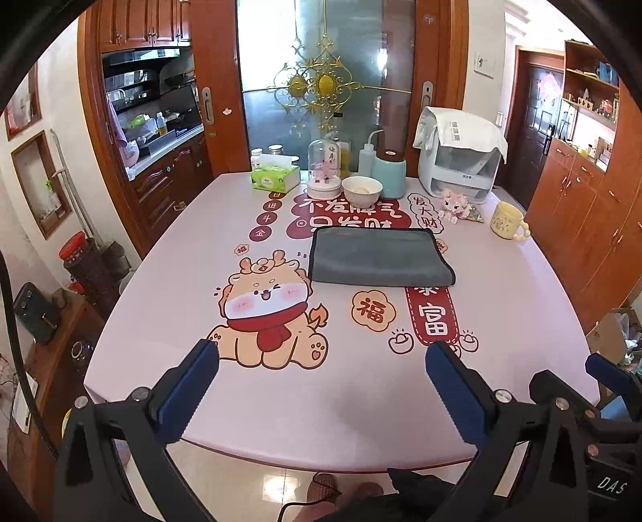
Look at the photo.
What's the camera's distance to point x=187, y=165?
roughly 1658 mm
Taking depth into account, what's the distance between point x=151, y=321 and point x=149, y=162?
roughly 1363 mm
whats closer to the camera point x=149, y=162 or point x=151, y=321
point x=151, y=321
depth from camera for point x=177, y=117
roughly 1525 mm
Say which is nearer to the lens: point x=457, y=461 or point x=124, y=335.
point x=457, y=461
